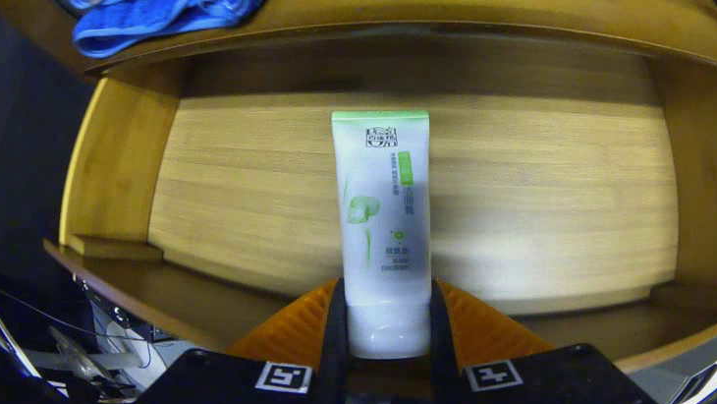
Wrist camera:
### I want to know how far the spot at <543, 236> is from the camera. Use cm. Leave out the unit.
20.3

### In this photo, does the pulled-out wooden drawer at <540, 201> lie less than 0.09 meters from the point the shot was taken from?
Nope

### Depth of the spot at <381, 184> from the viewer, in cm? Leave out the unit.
12.2

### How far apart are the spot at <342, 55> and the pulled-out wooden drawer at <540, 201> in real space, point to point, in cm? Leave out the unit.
21.4

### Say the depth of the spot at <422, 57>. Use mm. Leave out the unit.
235

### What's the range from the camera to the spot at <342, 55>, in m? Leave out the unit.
0.253

